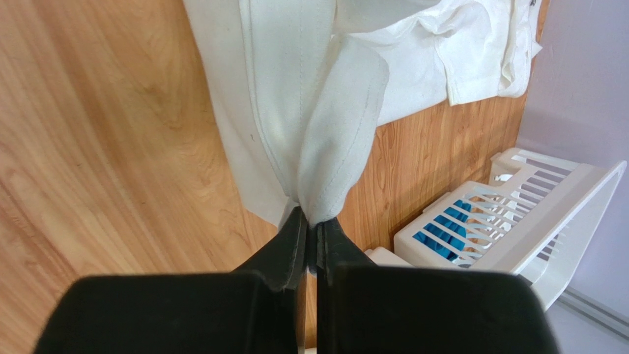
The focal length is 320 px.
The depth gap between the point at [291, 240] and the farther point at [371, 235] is 310 mm.
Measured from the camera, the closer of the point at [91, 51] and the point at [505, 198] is the point at [91, 51].
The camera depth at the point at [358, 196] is 364 mm.
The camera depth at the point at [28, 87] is 165 mm.
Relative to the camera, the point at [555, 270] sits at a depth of 590 mm.
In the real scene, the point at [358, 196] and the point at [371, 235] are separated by 74 mm, point to point.
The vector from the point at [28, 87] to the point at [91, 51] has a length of 36 mm.
